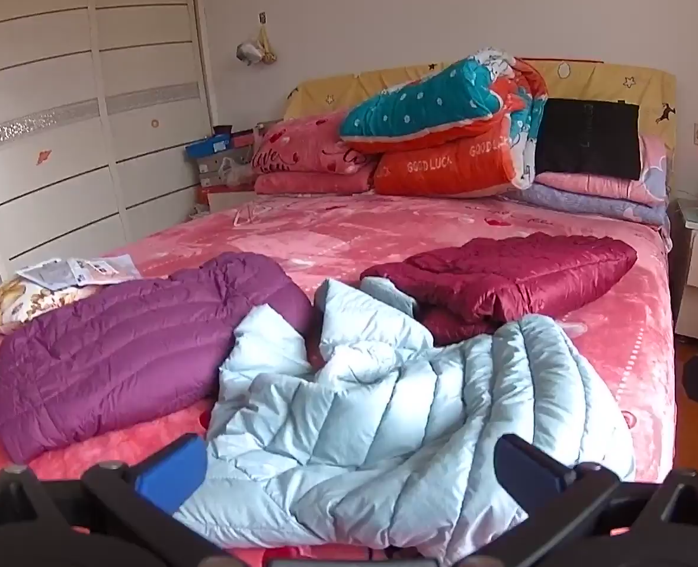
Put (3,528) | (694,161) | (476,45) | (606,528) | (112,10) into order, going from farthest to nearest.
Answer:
(112,10), (476,45), (694,161), (606,528), (3,528)

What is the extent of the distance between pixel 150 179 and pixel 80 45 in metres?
0.949

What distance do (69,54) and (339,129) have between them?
1.607m

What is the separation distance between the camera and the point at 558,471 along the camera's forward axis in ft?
0.302

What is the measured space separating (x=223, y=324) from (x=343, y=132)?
47.90 inches

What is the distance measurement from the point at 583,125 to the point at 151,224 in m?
2.292

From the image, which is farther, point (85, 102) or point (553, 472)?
point (85, 102)

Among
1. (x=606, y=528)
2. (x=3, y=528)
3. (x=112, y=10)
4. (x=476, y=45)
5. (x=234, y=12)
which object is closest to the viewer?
(x=3, y=528)

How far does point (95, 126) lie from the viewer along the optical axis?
2.037m

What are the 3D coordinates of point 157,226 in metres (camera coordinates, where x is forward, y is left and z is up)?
(2.498, 1.151, 0.370)

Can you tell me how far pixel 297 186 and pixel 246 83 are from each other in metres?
1.083

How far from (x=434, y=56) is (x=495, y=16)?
347mm

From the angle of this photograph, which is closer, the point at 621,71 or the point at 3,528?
the point at 3,528

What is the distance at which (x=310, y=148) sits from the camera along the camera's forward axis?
1.779m

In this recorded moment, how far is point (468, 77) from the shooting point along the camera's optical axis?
1202 millimetres

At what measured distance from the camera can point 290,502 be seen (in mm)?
348

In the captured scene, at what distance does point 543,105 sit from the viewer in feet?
4.620

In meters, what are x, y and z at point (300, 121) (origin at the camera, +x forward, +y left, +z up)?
(1.926, 0.222, 0.746)

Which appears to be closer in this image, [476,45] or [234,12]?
[476,45]

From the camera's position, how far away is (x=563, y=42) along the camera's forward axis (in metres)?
1.448

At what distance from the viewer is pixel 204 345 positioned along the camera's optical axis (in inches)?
21.97

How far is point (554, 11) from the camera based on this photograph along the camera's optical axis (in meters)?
1.413

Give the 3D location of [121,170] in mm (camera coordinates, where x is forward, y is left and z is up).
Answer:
(2228, 1281, 673)
